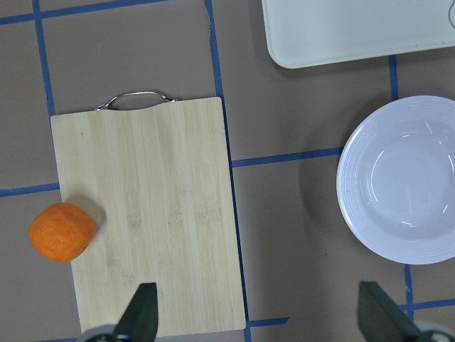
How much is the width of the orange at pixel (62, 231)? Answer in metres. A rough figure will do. around 0.07 m
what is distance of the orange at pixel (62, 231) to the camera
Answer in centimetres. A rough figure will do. around 42 cm
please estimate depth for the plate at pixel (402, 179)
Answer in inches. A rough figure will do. around 18 in
